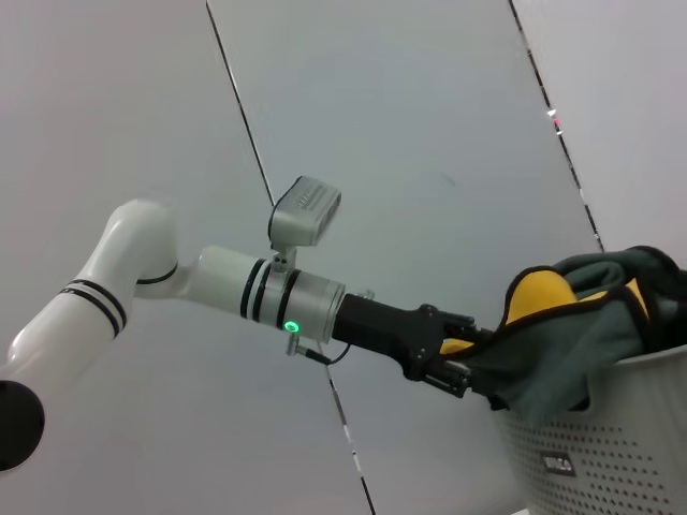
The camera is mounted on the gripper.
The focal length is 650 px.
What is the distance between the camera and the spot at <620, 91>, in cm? ~70.7cm
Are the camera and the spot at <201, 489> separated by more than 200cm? nope
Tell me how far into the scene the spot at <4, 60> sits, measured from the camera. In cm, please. ~74.4cm
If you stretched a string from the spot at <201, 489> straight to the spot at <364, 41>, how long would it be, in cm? ~57.0cm
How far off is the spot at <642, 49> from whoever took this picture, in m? ~0.658m
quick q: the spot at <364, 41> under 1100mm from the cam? yep
